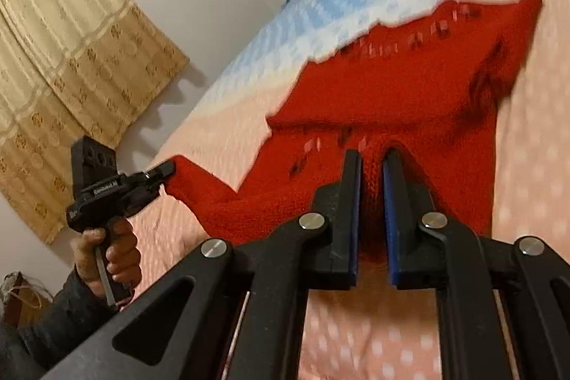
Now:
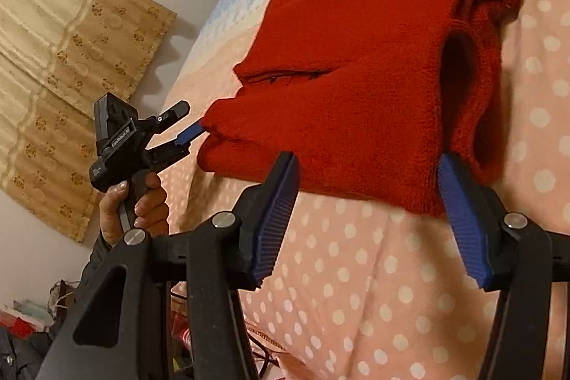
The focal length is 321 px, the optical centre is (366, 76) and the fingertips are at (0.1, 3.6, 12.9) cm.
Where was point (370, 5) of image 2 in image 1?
[401, 82]
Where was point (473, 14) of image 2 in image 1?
[479, 95]
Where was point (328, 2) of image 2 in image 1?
[360, 77]
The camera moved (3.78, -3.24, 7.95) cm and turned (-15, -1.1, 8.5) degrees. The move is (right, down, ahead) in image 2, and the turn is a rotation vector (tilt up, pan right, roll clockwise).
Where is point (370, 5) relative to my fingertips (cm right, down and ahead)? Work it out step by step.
In image 1: (401, 82)
Lens distortion: small
With the camera's turn undone = (401, 82) rotated by (15, 1.1, -8.5) degrees = (403, -9)
Parallax in x = 403 - 370 = 33 px
Pixels from centre = 403 - 366 = 37 px
Depth = (focal length * move right - pixels from centre * move ahead) / parallax = (321 * 3.78 - 37 * 7.95) / 33 = (1213.38 - 294.15) / 33 = 919.23 / 33 = 27.9 cm
Right of the camera = (x - centre x) * depth / focal length = (370 - 366) * 27.9 / 321 = 0.3 cm
Down from the camera = (y - centre y) * depth / focal length = (5 - 76) * 27.9 / 321 = -6.2 cm
From the fingertips = (right, down, depth) - fingertips = (0.3, -6.2, 27.9) - (0.1, 3.6, 12.9) = (0.2, -9.8, 15.0) cm
Would the fingertips close on that exact spot? no
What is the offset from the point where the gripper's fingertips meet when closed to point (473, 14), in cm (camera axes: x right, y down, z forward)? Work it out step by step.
In image 1: (479, 95)
Lens distortion: too large to triangulate
Depth: about 17.8 cm
Right of the camera: about 6.3 cm
Down from the camera: about -3.6 cm
From the fingertips = (right, down, depth) - fingertips = (6.3, -3.6, 17.8) - (0.1, 3.6, 12.9) = (6.2, -7.2, 4.9) cm
Would the fingertips close on that exact spot? no
